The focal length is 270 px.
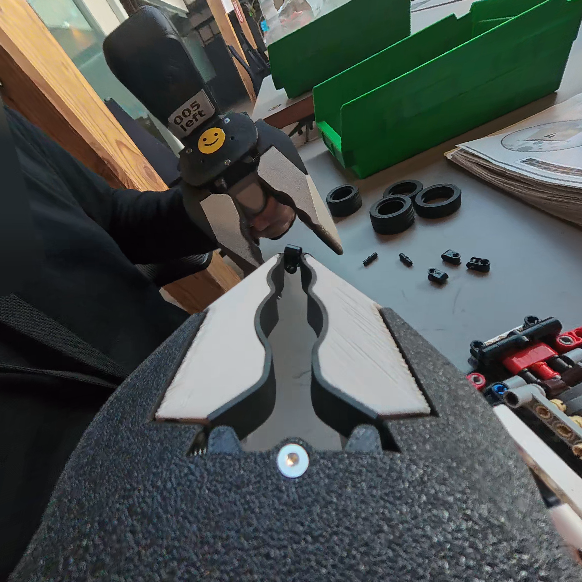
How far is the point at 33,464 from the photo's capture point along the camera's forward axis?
0.166 m

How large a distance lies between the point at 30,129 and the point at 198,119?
212mm

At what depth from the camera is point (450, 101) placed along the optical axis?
0.328 meters

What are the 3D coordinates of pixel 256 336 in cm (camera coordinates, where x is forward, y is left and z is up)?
(8.5, 1.0, -1.4)

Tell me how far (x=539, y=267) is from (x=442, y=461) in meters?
0.212

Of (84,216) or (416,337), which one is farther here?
(84,216)

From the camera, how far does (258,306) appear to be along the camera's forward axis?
0.320 feet

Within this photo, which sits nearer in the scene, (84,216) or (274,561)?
(274,561)

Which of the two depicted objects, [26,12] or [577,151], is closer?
[577,151]

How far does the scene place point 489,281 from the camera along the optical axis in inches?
8.05

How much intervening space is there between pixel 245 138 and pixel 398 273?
0.569 feet

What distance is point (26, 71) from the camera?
1.832ft

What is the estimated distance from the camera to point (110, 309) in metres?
0.251

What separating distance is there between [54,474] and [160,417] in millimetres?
174

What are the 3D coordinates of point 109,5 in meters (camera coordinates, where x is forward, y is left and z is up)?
(3.527, 2.356, 3.724)

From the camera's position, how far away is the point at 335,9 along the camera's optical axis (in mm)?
505

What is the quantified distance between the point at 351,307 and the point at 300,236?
0.895ft

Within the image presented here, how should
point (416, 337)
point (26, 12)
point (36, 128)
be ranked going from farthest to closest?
point (26, 12)
point (36, 128)
point (416, 337)

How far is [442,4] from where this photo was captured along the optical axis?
2.396 ft

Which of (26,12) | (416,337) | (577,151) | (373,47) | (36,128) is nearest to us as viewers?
(416,337)

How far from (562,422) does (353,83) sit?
546mm

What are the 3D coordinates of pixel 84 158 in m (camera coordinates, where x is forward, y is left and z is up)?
(0.672, 0.504, 0.325)

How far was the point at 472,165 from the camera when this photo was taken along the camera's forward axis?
0.286 m
